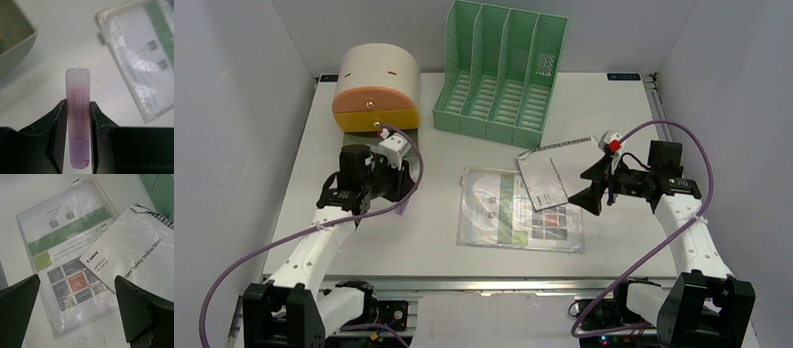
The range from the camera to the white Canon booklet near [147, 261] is 28.2 centimetres.
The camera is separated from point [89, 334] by 26.7 centimetres.
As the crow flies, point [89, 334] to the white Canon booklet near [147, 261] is 18.1 centimetres.
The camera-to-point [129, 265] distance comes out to 28.5 centimetres.
